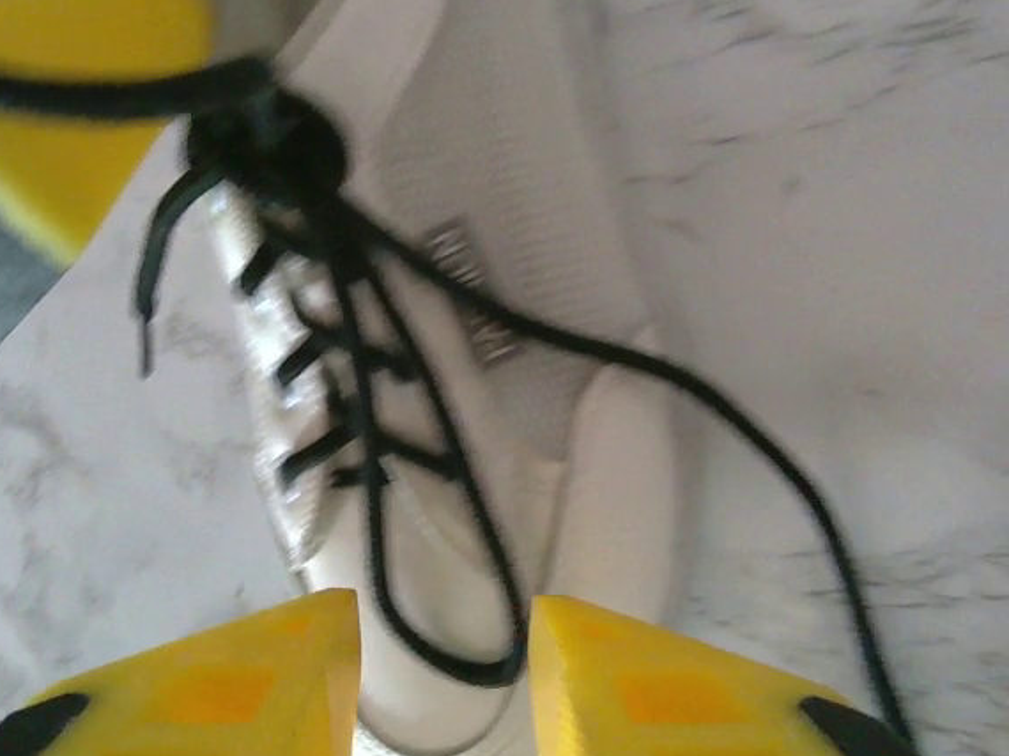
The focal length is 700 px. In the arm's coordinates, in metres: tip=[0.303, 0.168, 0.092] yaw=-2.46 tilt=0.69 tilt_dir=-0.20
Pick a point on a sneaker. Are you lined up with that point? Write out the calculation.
Sneaker: at (496, 195)
Going straight down, the gripper lands at: (528, 582)
Gap right in the picture ≈ -0.007 m
Gap up in the picture ≈ 0.070 m
Picture right, in the arm's axes = (cos(yaw), sin(yaw)) = (cos(-2.46), sin(-2.46)) = (-0.777, -0.630)
Picture up, in the arm's axes = (-sin(yaw), cos(yaw)) = (0.630, -0.777)
Move = gap right × picture right + gap up × picture up = -0.007 × (-0.777, -0.630) + 0.070 × (0.630, -0.777) = (0.050, -0.050) m
New position = tip + move = (0.303, 0.168) + (0.050, -0.050) = (0.353, 0.118) m
Length of the move = √(0.050² + (-0.050)²) = 0.071 m
Lined up (within 0.02 m)? 0.071 ≥ 0.02, so no
